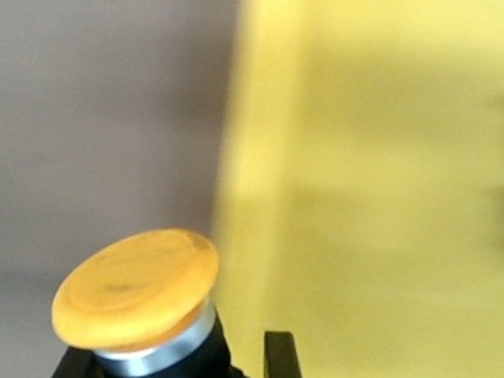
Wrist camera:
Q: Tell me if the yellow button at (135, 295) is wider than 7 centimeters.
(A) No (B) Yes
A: A
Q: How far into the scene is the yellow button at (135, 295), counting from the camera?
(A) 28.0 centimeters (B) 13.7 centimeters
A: B
